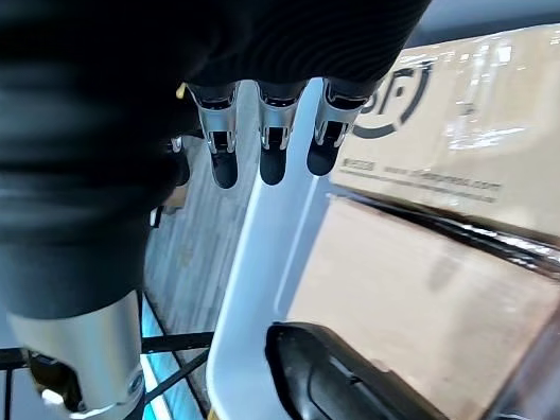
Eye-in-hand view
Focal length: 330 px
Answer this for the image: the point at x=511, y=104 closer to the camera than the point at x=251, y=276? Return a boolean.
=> true
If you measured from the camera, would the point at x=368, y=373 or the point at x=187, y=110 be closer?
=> the point at x=187, y=110
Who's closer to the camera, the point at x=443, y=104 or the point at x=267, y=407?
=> the point at x=443, y=104
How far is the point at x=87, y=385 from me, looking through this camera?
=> around 6.4 cm
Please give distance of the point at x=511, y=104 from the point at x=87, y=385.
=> around 27.8 cm
